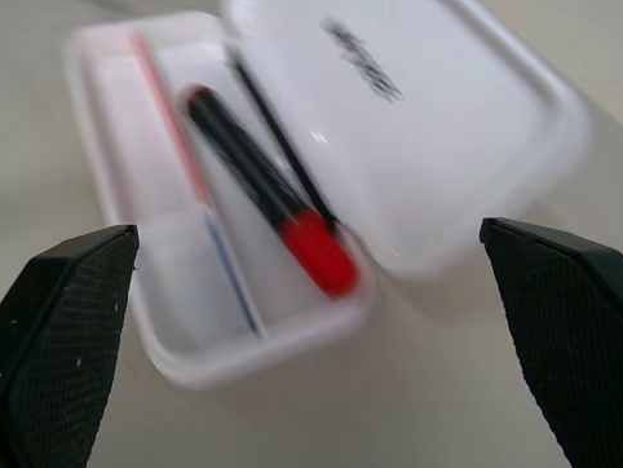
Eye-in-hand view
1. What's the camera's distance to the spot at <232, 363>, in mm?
178
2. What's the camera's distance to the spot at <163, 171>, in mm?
233
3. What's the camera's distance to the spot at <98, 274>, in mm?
78
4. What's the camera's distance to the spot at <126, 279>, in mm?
93
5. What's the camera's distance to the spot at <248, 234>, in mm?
214
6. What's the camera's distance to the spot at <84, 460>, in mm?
72
